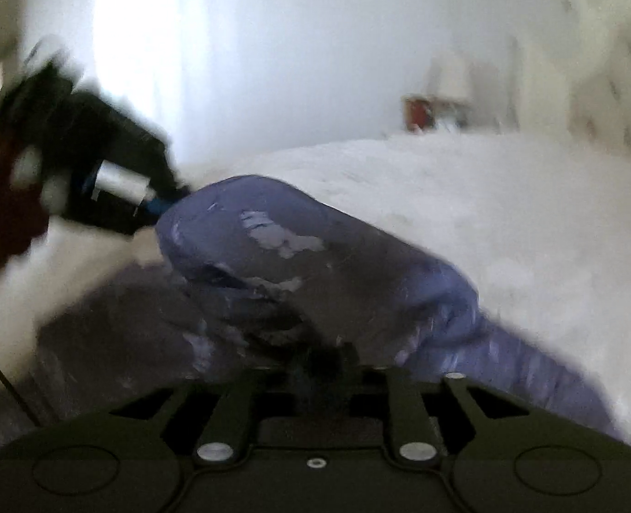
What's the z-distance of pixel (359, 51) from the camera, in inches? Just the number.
53.1
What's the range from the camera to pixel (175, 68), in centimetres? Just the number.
116.9
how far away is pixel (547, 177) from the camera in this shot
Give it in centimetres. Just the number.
56.9
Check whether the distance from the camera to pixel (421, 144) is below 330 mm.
Nope
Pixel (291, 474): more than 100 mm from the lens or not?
Nope
